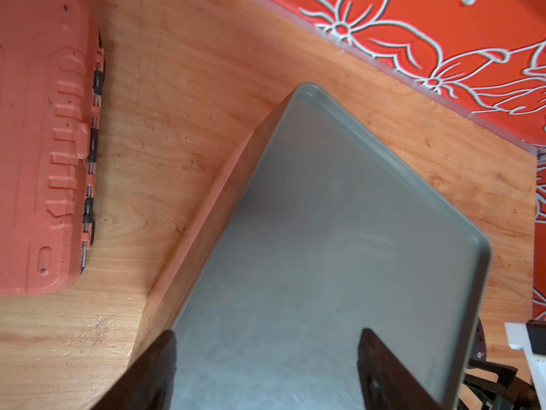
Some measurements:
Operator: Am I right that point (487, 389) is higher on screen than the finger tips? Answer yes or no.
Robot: no
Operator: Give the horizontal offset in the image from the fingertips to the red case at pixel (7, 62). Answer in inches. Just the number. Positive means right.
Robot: -9
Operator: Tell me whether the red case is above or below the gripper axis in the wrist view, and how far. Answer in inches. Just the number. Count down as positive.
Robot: -4
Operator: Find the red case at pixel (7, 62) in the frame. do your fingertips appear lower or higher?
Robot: lower
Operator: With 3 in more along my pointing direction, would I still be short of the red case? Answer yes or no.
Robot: yes
